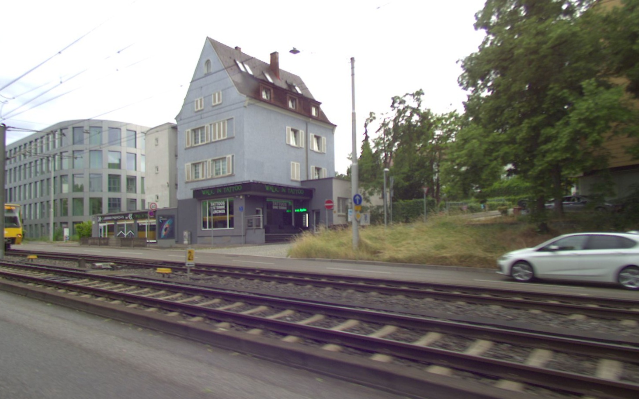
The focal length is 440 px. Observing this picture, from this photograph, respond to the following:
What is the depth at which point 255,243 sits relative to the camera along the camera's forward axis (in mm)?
33339

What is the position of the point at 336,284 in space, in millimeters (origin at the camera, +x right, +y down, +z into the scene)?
(413, 2096, 11001)

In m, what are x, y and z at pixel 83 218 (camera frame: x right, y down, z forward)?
(-35.36, 2.74, 62.05)

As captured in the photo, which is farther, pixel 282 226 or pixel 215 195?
pixel 282 226

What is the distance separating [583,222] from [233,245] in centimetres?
2328

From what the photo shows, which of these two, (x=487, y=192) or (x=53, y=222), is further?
(x=53, y=222)

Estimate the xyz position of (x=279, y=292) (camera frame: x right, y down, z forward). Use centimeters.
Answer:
(-98, 218, 1043)

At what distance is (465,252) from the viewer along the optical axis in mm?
18474

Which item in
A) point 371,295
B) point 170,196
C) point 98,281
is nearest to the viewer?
point 371,295

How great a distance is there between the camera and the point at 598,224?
19.4 meters

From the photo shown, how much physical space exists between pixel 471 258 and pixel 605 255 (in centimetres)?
582

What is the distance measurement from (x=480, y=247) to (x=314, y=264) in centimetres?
724

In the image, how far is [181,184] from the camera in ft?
129

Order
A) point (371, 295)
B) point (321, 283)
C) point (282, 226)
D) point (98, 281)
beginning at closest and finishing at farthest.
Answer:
point (371, 295), point (321, 283), point (98, 281), point (282, 226)

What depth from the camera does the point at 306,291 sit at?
10397 millimetres

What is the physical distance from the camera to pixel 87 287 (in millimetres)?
11179

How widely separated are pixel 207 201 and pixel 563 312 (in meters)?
32.1

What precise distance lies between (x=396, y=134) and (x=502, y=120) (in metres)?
20.5

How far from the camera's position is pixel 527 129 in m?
18.6

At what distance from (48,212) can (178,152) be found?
1369 inches

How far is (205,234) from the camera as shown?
121ft

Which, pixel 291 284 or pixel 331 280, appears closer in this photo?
pixel 291 284

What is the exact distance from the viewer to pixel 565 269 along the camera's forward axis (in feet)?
44.0
